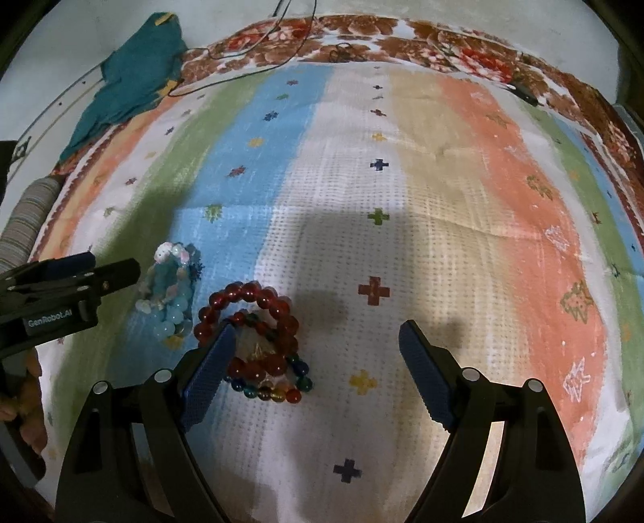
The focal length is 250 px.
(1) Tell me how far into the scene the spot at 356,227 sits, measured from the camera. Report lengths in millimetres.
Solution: 181 mm.
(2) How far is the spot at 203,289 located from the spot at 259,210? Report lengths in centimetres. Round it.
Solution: 8 cm.
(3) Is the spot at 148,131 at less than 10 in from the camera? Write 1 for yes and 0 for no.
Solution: 0
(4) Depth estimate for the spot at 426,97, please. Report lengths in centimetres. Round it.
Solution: 29 cm.
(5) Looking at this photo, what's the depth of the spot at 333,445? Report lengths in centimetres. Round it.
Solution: 11 cm.
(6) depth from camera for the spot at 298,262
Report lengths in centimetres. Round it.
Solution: 17 cm.
